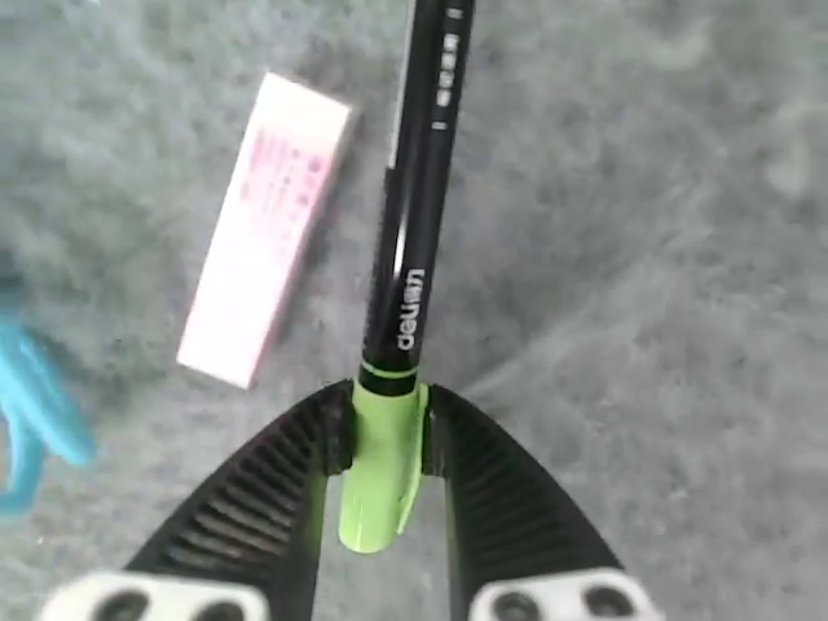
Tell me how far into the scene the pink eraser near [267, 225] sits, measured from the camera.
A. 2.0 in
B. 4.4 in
B. 4.4 in

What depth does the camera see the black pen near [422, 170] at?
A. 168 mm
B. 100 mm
B. 100 mm

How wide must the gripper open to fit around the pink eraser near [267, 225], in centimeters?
1.7 cm.

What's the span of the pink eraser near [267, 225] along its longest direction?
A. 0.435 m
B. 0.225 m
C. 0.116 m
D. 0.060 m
D. 0.060 m

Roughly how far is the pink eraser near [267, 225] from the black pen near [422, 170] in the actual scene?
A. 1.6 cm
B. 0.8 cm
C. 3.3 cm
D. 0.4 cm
C. 3.3 cm

